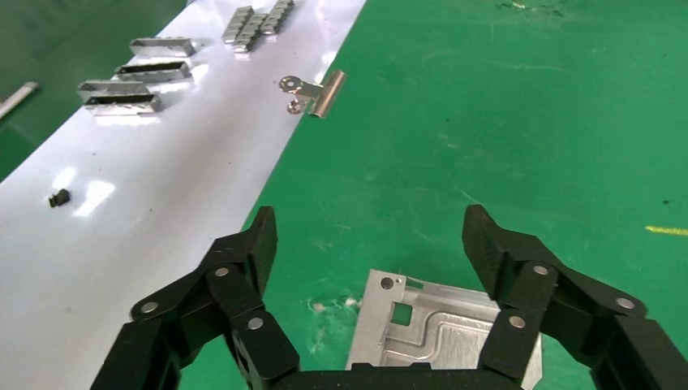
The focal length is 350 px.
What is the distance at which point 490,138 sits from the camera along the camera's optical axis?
319mm

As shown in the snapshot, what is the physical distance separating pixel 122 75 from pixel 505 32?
0.640 m

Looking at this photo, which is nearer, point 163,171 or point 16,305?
point 16,305

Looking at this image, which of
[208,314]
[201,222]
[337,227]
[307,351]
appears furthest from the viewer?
[201,222]

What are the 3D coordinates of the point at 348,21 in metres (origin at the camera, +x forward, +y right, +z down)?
(0.700, 0.007, -0.354)

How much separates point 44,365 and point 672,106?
0.668 metres

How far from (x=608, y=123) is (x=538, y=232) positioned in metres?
0.148

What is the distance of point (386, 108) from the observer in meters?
0.358

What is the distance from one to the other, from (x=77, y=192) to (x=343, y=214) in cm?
44.6

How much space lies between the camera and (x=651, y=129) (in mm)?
307

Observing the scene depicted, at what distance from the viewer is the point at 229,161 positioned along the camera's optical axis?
50.4 cm

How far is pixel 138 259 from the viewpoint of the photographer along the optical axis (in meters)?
0.426

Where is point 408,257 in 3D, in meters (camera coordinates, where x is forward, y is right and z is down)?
(0.256, 0.046, 0.042)

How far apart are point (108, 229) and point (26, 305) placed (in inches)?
4.58

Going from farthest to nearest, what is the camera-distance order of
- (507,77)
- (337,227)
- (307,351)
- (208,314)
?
(507,77) > (337,227) > (307,351) > (208,314)

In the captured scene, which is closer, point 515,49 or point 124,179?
point 515,49

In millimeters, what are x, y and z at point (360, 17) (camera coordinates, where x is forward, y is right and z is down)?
(475, 21, -246)

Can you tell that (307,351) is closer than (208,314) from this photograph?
No

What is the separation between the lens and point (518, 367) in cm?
7.7

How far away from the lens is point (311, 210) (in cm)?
29.2

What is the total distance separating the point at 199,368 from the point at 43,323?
0.970ft

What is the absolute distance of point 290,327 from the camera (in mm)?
236

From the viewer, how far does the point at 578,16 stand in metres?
0.427
